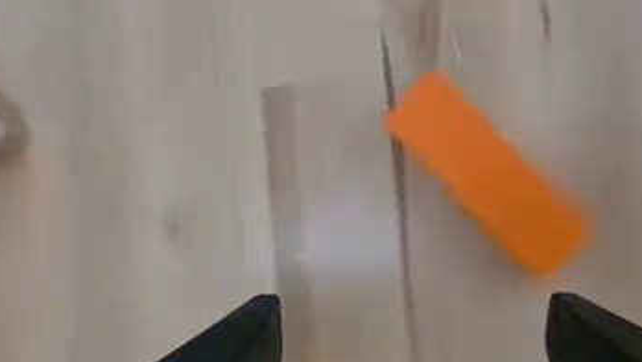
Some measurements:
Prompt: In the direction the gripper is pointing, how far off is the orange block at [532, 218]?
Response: 81mm

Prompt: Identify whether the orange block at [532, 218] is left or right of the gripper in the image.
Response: right

